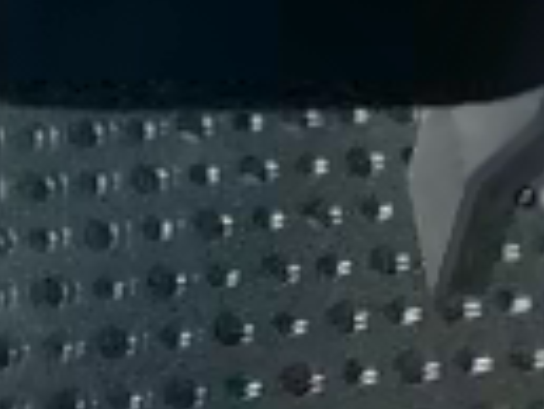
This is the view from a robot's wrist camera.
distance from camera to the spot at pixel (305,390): 305mm
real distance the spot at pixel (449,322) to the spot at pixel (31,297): 101mm
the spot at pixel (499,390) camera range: 314mm
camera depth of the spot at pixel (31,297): 298mm
